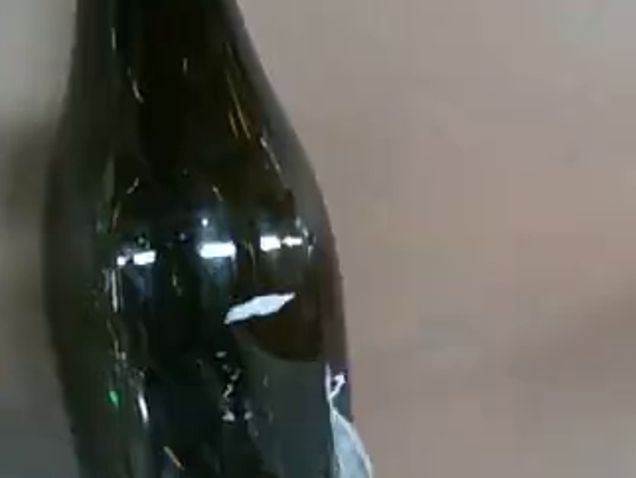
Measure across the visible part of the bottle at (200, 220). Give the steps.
Actual span ≈ 7.4 cm
Endpoints: (47, 245), (320, 202)
Apparent span = √((320 − 47)² + (245 − 202)²) = 276 px
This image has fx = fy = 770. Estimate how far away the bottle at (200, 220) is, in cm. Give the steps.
Distance = focal length × actual span ÷ apparent span = 770 × 7.4 ÷ 276 = 20.6 cm
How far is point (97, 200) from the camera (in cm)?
19.5
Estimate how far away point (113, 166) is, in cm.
19.4
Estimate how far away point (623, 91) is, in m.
0.35
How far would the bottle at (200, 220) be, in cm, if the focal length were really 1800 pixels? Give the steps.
Distance = focal length × actual span ÷ apparent span = 1800 × 7.4 ÷ 276 = 48.3 cm
